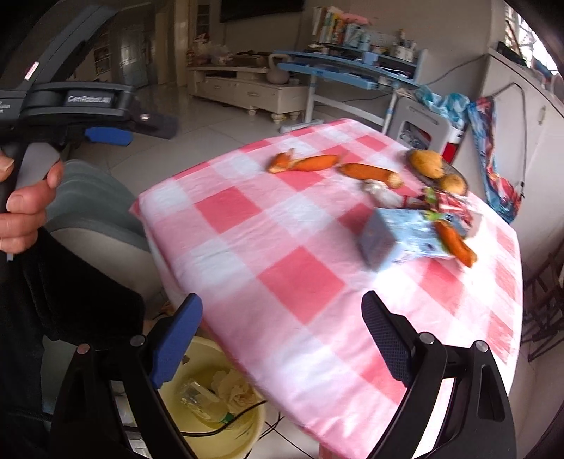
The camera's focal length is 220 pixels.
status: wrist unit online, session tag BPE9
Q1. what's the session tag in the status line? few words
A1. Session tag BPE9

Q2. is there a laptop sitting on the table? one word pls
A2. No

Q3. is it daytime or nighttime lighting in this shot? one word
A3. Daytime

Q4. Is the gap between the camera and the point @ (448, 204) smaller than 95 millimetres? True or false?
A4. false

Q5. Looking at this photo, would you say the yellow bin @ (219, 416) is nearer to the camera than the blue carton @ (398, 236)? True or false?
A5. false

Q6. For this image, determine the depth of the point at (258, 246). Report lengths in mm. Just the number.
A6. 189

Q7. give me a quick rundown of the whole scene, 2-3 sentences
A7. A table with a pink-and-white checked cover fills the middle of a tiled room, with orange carrot-like items, a plate of round yellowish items and a pale blue carton on it. Black gripper fingers come in from the bottom edge, and a hand holds another dark gripper-like device at the left. A yellow bin sits on the floor by the table, with pale furniture and a blue stand in the background.

